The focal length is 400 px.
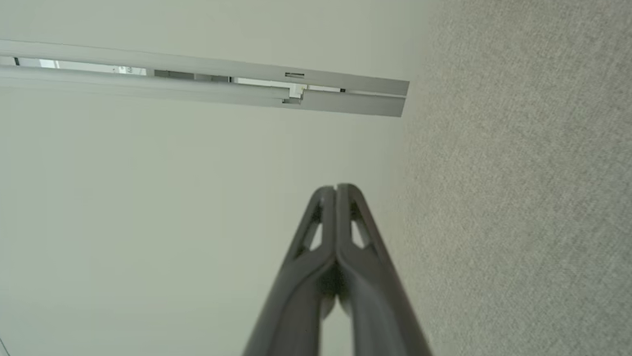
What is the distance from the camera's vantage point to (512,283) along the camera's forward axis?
22.4 centimetres

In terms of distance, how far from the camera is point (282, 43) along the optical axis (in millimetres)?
718

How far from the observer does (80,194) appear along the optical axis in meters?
0.870

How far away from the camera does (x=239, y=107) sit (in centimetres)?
78.4

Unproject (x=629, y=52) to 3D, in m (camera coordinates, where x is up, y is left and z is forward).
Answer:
(0.051, -0.127, 0.156)

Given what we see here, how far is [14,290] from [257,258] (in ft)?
2.041

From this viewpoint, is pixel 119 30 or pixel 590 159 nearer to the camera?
pixel 590 159

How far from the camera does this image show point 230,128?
80.9 centimetres

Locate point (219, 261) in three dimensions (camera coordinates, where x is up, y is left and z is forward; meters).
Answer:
(-0.208, 0.240, 1.018)

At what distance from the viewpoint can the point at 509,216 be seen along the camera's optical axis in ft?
0.748

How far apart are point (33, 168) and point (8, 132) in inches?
3.40

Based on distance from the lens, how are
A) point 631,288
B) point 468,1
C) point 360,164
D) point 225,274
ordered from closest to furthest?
point 631,288
point 468,1
point 360,164
point 225,274

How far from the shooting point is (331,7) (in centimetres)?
68.5

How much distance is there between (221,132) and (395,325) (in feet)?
2.575

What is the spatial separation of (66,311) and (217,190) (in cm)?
58.0

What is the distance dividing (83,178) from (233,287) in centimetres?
45.7

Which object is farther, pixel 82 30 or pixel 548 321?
pixel 82 30

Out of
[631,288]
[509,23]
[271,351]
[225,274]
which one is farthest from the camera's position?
[225,274]

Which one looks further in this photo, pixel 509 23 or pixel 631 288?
pixel 509 23

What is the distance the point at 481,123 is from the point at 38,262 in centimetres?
107.5

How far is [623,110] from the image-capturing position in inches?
6.27

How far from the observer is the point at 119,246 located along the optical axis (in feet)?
3.165

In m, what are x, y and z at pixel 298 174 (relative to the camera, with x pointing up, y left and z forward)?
(0.007, 0.039, 0.883)
